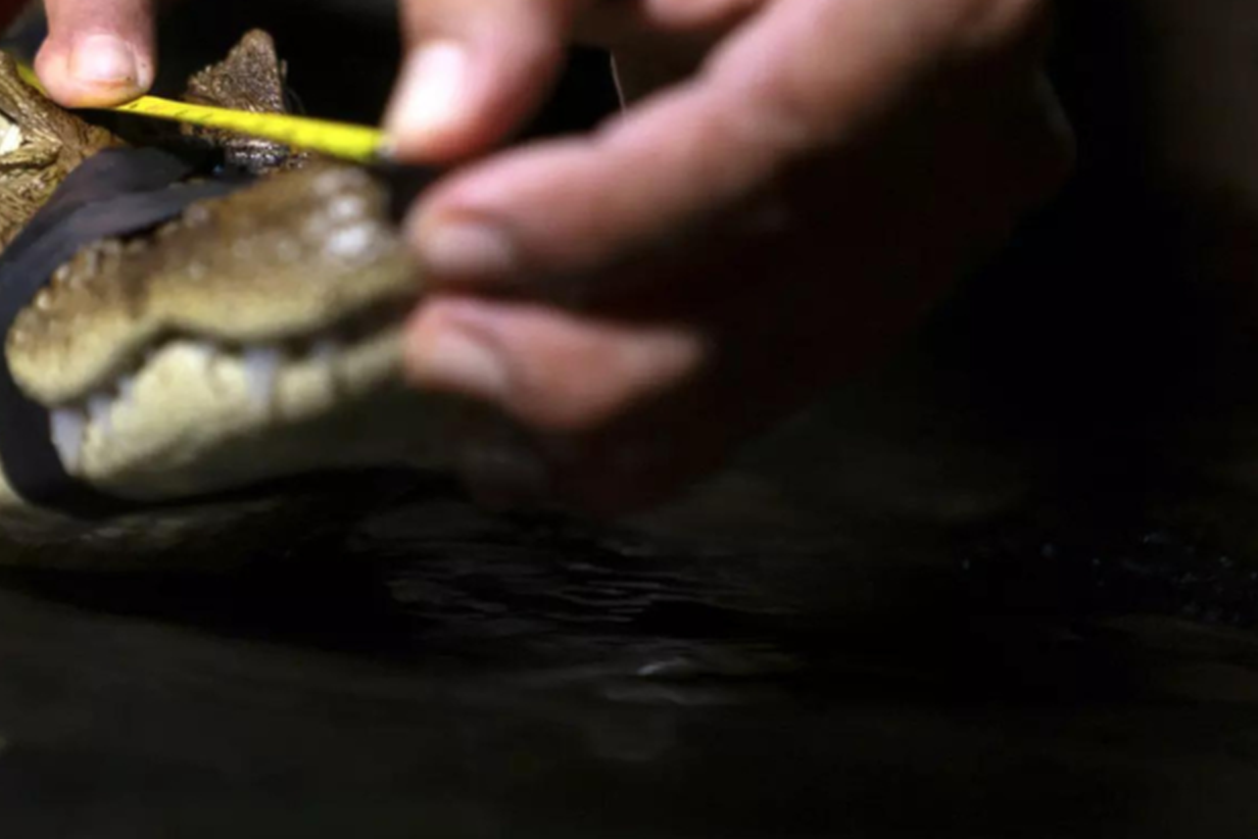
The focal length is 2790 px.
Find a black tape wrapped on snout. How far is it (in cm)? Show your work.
Pixel: (27, 270)
Edge pixels: (3, 476), (125, 147)
Apparent span = √((125 − 3)² + (476 − 147)²) = 351 px
Actual span ≈ 6.1 cm
Depth = focal length × actual span ÷ apparent span = 2790 × 6.1 ÷ 351 = 48.5 cm
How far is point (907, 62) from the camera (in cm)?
38.5
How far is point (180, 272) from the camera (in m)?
0.441
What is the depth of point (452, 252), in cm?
37.8
